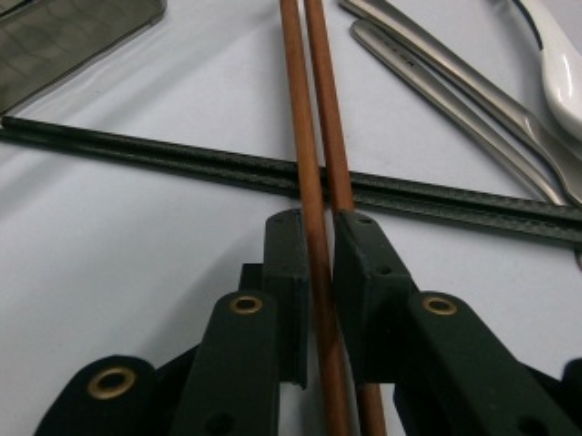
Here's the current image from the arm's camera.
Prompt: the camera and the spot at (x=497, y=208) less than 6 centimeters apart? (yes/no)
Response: no

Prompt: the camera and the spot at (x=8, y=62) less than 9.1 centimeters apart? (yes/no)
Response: no

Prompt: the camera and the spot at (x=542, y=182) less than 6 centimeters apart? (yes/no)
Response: no

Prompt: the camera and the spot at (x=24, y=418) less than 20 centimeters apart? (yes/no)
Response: yes

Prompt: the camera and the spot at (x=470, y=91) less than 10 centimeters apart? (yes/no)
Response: no

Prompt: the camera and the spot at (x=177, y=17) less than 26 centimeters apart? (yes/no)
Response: yes

